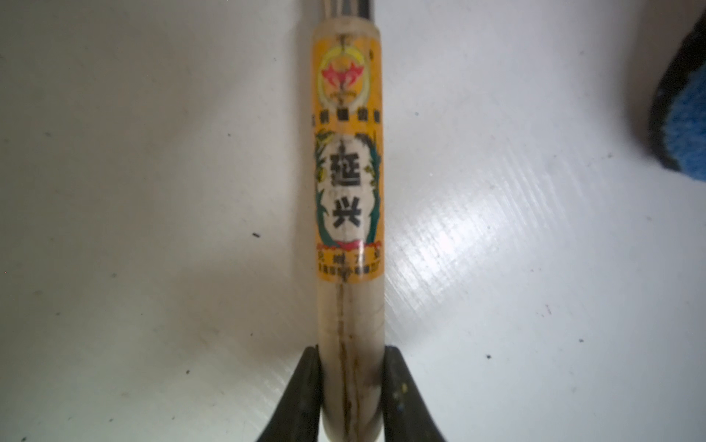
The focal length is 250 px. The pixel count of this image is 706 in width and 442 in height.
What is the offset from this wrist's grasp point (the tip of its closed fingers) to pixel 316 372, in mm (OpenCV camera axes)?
(-12, -4, -14)

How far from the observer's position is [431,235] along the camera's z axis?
0.094 meters

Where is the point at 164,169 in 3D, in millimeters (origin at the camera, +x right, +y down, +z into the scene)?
(-64, -16, 83)

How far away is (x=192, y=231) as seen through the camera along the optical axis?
8.8cm

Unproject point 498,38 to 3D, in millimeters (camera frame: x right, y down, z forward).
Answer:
(48, -56, 81)

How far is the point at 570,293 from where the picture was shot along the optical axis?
4.07 inches

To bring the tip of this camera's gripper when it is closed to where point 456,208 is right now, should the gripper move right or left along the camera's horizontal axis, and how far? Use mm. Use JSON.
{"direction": "right", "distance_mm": 39}

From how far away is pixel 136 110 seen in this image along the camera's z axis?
0.260 ft

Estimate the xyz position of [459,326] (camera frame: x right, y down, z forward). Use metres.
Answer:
(0.045, 0.041, 0.103)

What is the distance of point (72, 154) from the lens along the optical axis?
3.17 inches

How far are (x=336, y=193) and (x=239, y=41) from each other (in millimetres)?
55

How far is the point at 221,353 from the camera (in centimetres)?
9.9

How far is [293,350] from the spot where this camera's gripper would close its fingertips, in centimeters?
2.5

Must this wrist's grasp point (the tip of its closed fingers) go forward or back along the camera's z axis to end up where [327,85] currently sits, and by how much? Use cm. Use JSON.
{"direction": "back", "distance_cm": 2.7}

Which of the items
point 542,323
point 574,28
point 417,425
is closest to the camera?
point 417,425

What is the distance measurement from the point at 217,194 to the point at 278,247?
27 millimetres

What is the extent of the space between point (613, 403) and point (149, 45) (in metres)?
0.234

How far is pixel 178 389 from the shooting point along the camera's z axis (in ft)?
0.331

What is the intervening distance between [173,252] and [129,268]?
0.056 feet

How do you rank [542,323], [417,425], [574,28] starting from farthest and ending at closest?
1. [542,323]
2. [574,28]
3. [417,425]

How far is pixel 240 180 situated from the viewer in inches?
3.39

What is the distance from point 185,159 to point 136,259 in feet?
0.128

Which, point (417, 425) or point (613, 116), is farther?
point (613, 116)

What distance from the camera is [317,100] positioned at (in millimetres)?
70

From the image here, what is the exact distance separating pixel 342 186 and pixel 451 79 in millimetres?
52

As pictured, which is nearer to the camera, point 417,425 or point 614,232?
point 417,425

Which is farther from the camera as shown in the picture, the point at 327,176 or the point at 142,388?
the point at 142,388
